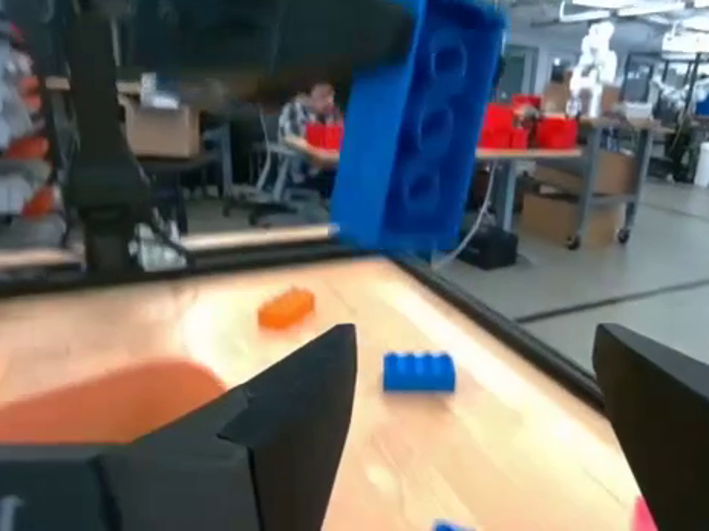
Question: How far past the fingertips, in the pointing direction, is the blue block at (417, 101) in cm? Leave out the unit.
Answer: 2.5

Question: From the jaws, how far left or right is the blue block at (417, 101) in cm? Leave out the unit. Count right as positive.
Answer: -1.3

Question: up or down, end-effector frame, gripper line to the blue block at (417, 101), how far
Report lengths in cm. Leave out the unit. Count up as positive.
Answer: 4.9

